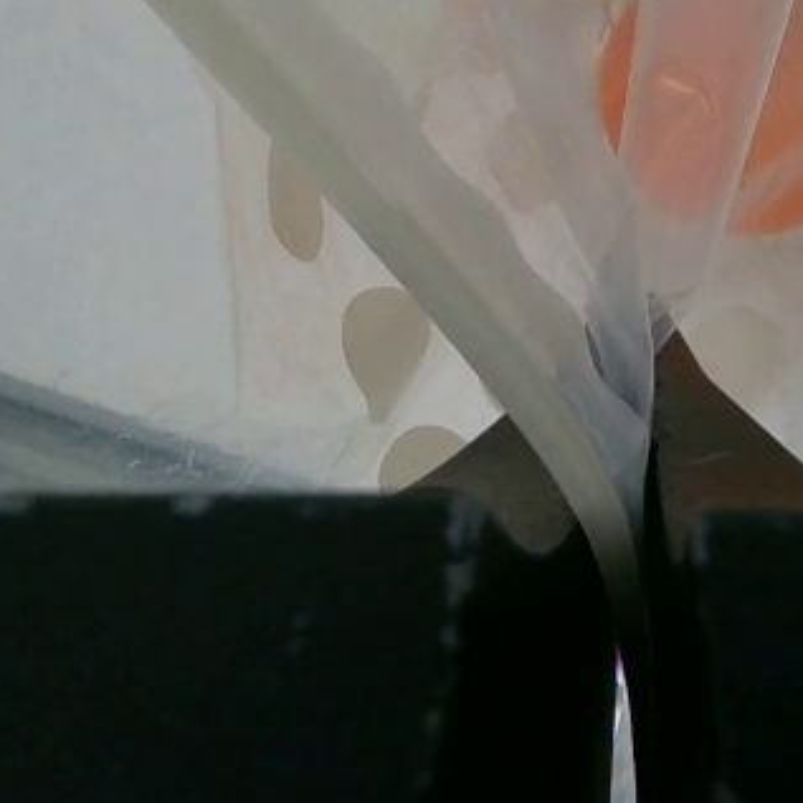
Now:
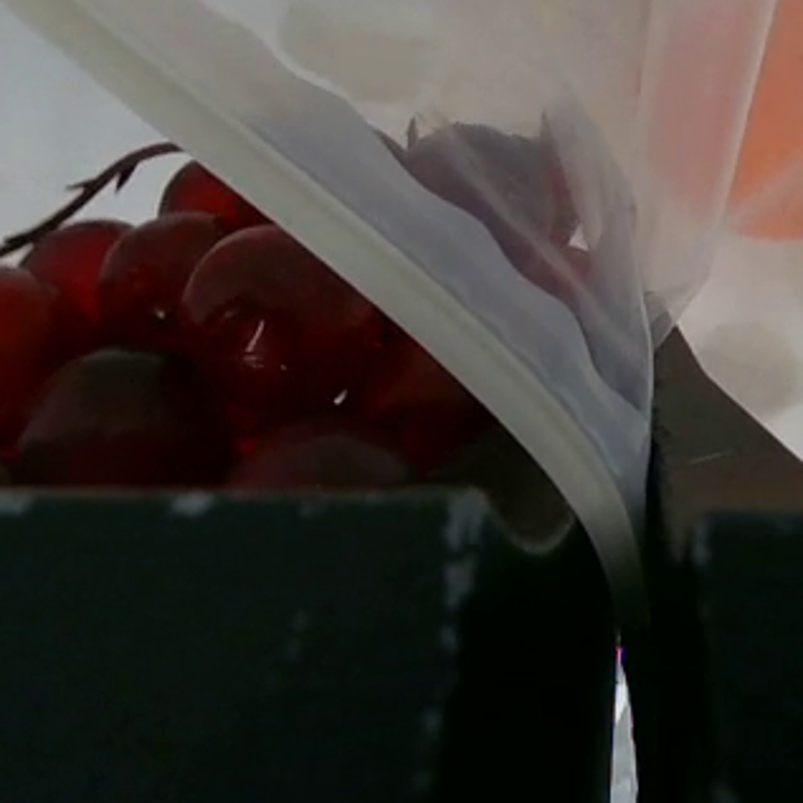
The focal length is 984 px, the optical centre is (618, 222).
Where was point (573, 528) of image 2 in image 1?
on the gripper
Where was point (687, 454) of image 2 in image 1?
on the gripper
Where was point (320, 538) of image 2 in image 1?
on the gripper
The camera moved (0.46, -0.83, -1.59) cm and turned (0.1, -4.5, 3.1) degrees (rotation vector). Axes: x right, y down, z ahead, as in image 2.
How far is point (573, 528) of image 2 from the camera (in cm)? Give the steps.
Match in image 1: it moves with the camera, so can't triangulate
Depth ~ 7.1 cm
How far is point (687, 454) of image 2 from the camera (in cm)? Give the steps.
Match in image 1: it moves with the camera, so can't triangulate
Depth ~ 8.8 cm
